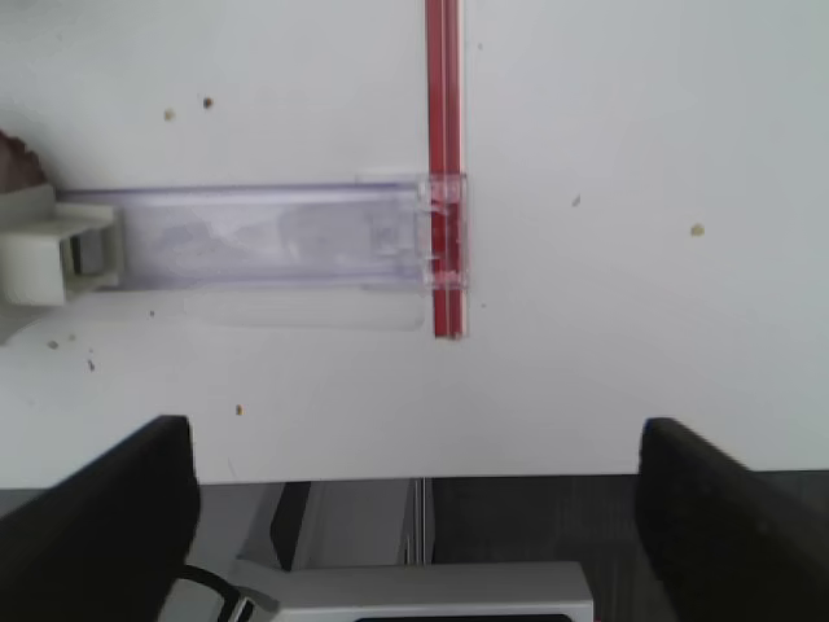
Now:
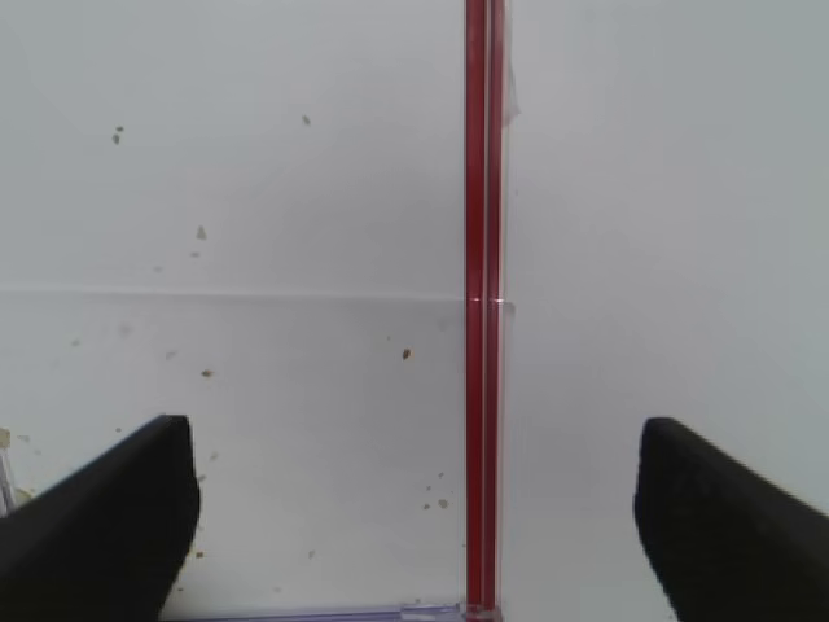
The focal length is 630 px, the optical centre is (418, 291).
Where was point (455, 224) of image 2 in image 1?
out of view
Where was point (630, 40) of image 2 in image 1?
out of view
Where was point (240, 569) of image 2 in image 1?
out of view
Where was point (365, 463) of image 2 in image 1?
out of view
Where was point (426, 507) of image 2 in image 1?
out of view
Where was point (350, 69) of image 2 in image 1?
out of view
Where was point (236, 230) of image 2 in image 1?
out of view
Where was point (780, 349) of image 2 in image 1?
out of view
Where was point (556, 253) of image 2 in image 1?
out of view
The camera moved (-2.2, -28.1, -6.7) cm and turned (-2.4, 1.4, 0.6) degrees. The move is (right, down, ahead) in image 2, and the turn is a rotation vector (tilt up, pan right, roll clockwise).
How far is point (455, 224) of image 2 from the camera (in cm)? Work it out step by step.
In image 1: out of view, so can't triangulate
Depth ≈ 19.3 cm
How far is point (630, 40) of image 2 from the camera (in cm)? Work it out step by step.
In image 1: out of view, so can't triangulate
Depth ≈ 17.9 cm
